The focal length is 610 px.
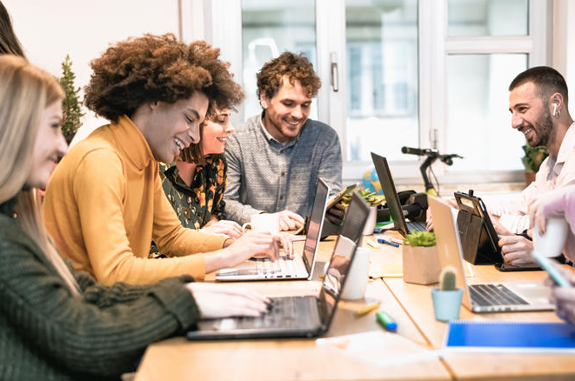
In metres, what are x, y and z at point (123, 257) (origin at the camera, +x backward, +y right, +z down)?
(-1.54, -0.41, 0.17)

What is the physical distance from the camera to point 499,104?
162 inches

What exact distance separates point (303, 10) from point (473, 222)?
2473mm

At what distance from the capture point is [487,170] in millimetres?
4196

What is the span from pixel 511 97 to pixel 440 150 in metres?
1.05

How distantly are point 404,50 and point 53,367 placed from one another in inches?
135

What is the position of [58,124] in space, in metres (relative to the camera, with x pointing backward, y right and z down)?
(-1.30, -0.48, -0.14)

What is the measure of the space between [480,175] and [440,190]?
0.32m

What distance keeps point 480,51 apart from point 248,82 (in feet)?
5.11

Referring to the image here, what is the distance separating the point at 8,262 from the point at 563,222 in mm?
1238

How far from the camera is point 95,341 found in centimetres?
113

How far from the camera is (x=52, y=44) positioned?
12.6ft

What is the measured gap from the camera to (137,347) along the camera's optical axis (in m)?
1.17

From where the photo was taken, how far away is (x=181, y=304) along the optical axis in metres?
1.24

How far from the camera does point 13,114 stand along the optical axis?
3.86 feet

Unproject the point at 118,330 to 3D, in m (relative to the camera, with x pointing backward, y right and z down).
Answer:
(-1.16, -0.32, 0.26)

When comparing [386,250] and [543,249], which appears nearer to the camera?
[543,249]

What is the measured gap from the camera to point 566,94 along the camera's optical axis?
2987 millimetres

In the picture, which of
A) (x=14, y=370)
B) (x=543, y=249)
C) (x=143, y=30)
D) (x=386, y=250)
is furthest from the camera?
(x=143, y=30)

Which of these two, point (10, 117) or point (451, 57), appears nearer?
point (10, 117)

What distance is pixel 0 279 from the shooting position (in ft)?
3.52

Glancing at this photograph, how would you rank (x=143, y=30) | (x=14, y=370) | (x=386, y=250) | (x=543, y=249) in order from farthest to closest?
(x=143, y=30) → (x=386, y=250) → (x=543, y=249) → (x=14, y=370)
